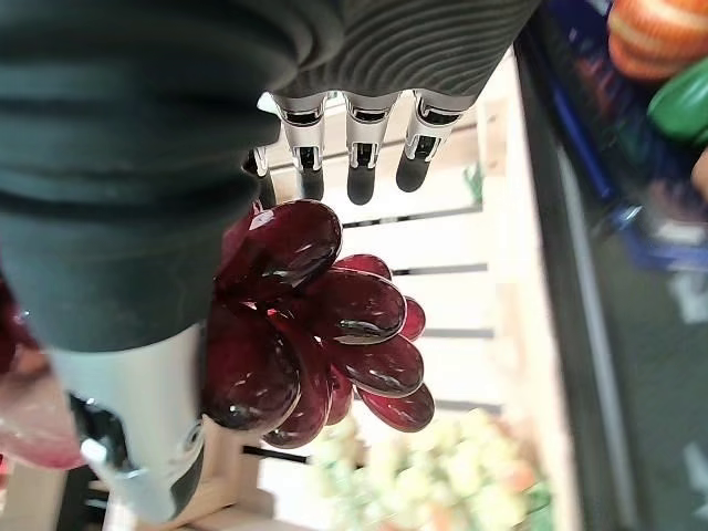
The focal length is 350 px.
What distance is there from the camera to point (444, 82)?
8.6 centimetres

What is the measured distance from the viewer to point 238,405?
7.9cm

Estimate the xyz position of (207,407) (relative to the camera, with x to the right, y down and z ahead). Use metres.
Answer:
(-0.029, 0.028, 0.080)

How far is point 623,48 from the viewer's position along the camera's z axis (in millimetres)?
408

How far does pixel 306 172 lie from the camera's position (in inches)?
6.76

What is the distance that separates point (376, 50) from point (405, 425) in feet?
0.36

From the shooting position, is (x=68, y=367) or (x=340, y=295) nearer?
(x=68, y=367)

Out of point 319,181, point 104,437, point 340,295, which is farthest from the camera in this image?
point 319,181

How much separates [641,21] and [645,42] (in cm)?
2.3

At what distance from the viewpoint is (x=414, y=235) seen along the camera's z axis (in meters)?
0.46

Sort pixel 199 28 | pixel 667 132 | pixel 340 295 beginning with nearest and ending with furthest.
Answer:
pixel 199 28 < pixel 340 295 < pixel 667 132

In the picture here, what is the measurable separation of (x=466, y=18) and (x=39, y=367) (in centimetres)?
12.5

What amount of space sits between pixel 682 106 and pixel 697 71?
3.8 centimetres

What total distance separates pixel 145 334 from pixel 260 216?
0.142ft

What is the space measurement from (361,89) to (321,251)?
4.0 cm

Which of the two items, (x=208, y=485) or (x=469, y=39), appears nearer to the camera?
(x=469, y=39)

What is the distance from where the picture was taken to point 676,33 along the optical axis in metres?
0.36

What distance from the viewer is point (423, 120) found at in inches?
5.33

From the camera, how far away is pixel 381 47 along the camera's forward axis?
0.07 metres

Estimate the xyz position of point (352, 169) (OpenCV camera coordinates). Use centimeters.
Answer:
(0.8, -5.8, 18.1)

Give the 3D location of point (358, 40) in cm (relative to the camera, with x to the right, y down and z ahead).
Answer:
(0.4, -4.6, 6.7)

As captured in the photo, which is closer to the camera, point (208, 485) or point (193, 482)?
point (193, 482)

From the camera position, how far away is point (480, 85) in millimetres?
94
